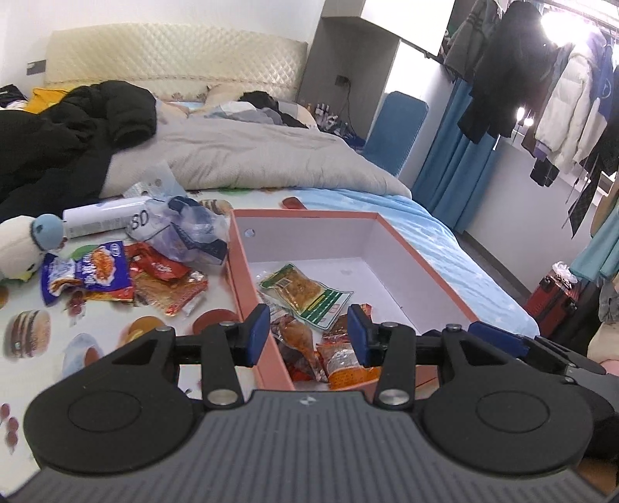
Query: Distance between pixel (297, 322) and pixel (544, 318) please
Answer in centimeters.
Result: Just about 161.4 centimeters.
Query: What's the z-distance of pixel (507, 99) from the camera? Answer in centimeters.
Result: 99.6 centimeters.
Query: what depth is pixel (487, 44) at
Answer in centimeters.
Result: Roughly 92.7 centimeters.
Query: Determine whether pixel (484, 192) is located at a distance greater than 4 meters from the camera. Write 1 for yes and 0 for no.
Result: 0
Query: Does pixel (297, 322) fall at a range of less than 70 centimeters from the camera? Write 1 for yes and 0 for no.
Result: 1
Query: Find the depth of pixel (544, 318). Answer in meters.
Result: Around 1.205 meters.
